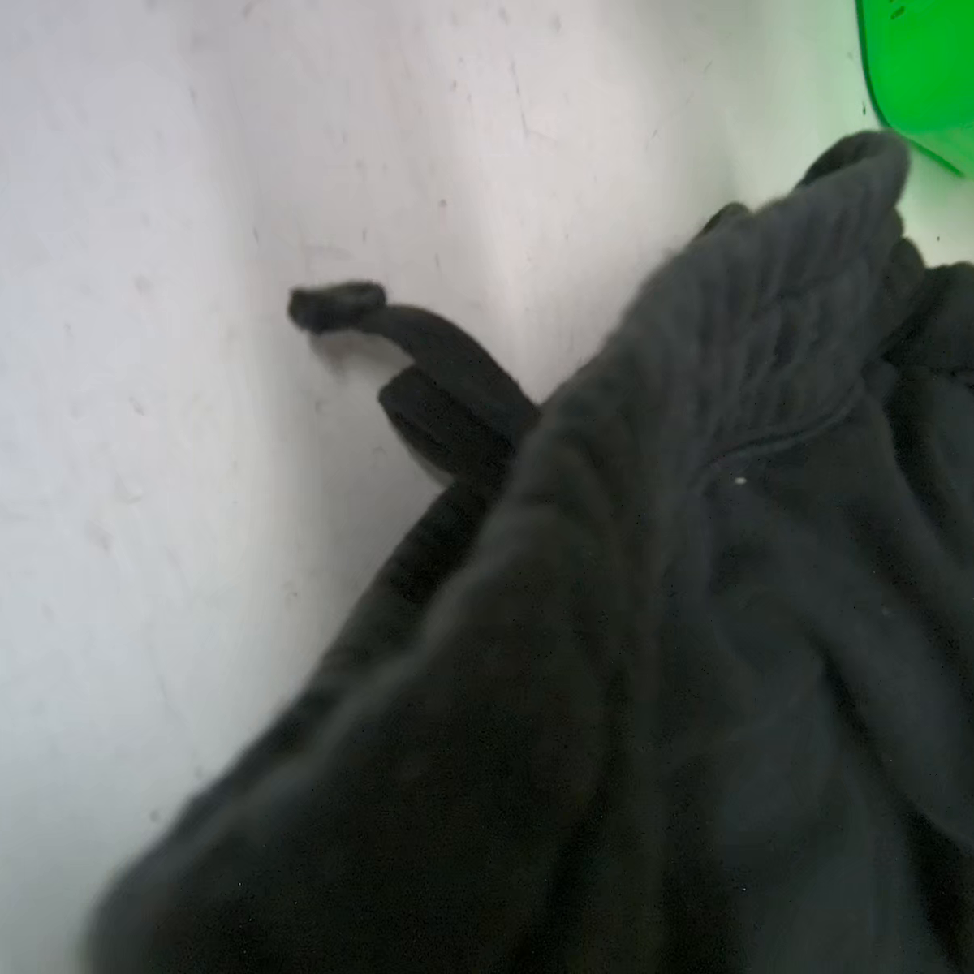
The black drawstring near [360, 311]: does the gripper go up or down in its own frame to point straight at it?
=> up
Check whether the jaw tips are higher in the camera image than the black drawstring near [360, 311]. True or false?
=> false
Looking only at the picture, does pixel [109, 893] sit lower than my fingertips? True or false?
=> true
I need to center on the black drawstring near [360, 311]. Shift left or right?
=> left
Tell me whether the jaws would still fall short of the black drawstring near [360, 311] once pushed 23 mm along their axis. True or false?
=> true
